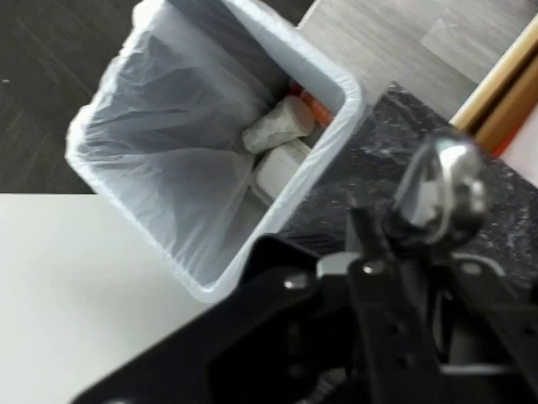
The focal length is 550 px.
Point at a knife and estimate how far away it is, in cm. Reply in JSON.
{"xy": [440, 189], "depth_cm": 12.8}
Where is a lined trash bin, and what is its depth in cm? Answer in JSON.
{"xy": [167, 121], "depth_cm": 96.5}
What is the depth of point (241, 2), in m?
0.761
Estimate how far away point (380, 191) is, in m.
0.511
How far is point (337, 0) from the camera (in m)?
1.475
